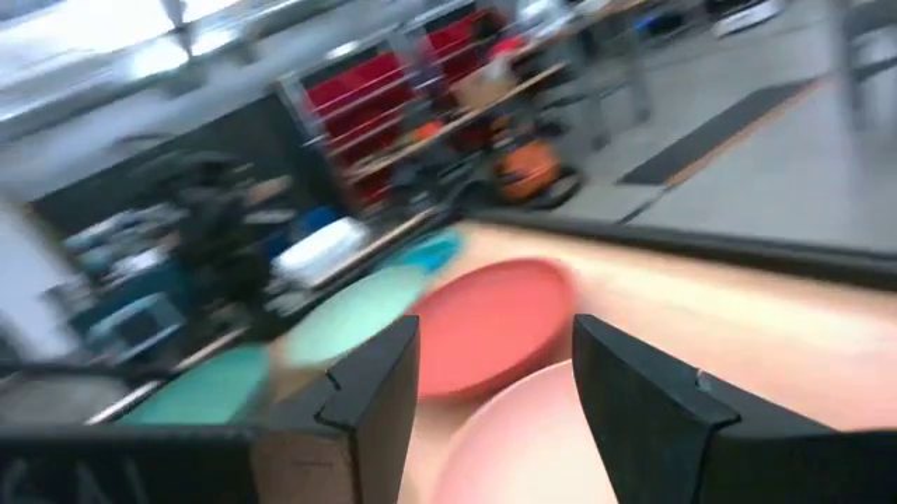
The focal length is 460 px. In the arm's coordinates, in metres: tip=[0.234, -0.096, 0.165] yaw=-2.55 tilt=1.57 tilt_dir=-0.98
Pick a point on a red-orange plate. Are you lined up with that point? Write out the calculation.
Red-orange plate: pixel (496, 315)
Spot straight below the gripper: below the image
Gap right in the image ≈ -0.036 m
Gap up in the image ≈ 0.303 m
Image right, in the arm's axes = (cos(yaw), sin(yaw)) = (cos(-2.55), sin(-2.55)) = (-0.830, -0.558)
Image up, in the arm's axes = (-sin(yaw), cos(yaw)) = (0.558, -0.830)
Move = gap right × image right + gap up × image up = -0.036 × (-0.830, -0.558) + 0.303 × (0.558, -0.830) = (0.199, -0.231) m
Goal = tip + move = (0.234, -0.096) + (0.199, -0.231) = (0.433, -0.327) m
Length of the move = √(0.199² + (-0.231)²) = 0.305 m
Lined up (within 0.02 m)? 0.305 ≥ 0.02, so no
